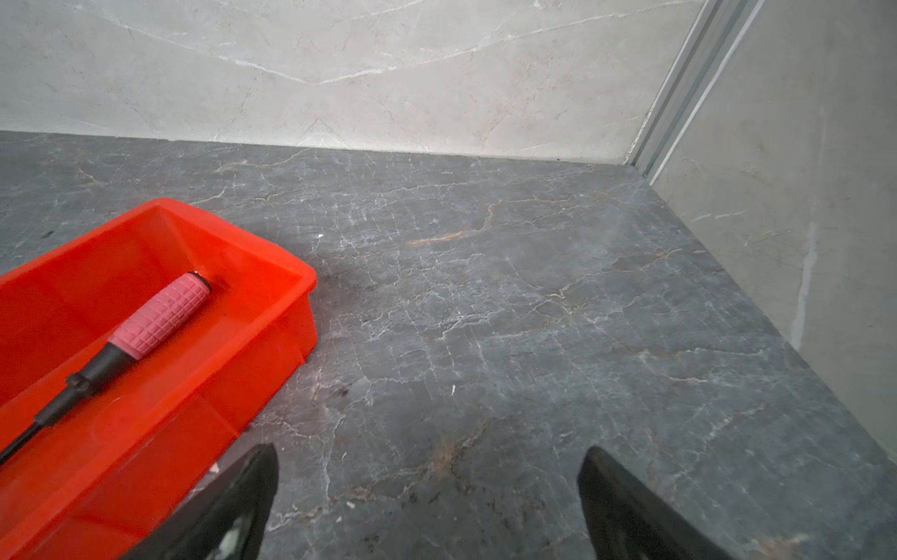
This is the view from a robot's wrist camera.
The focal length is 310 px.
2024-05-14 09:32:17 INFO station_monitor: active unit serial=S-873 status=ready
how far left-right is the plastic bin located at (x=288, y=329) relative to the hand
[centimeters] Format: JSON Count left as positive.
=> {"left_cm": 7.7}
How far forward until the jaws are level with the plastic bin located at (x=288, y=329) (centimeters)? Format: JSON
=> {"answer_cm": 8.0}
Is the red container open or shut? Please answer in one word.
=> Open
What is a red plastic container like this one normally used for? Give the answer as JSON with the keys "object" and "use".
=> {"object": "red plastic container", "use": "holding and sorting small items"}
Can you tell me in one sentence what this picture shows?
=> A red plastic tray holding a tool with a pink textured grip sits on a dark grey, marble-patterned surface beside pale walls, with two dark gripper fingers at the bottom edge.
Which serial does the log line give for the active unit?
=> The active unit's serial is S-873.
